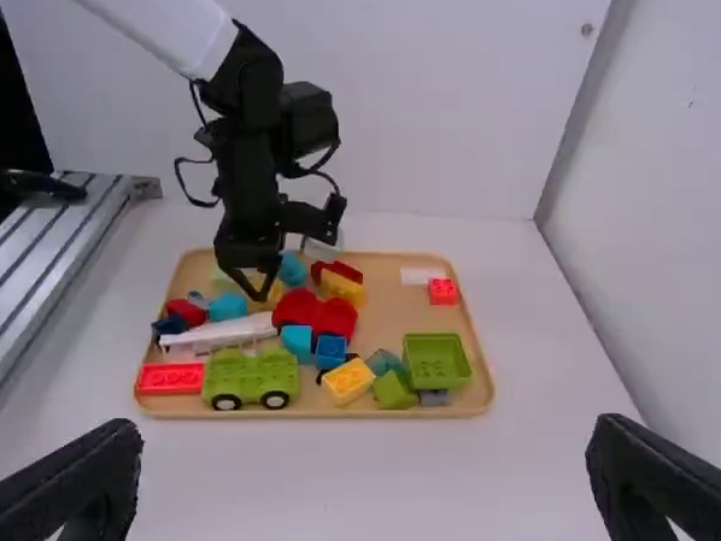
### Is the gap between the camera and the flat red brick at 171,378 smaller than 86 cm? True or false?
true

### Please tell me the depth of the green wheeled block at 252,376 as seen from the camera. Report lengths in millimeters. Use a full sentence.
Seen from the camera, the green wheeled block at 252,376 lies at a depth of 485 mm.

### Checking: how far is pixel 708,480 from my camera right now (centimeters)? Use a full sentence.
The camera is separated from pixel 708,480 by 6.5 cm.

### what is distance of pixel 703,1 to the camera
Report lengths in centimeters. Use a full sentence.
The distance between the lens and pixel 703,1 is 49.6 cm.

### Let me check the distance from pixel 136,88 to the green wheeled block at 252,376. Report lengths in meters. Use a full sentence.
Taking depth into account, pixel 136,88 and the green wheeled block at 252,376 are 0.457 m apart.

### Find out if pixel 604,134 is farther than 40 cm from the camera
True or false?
true

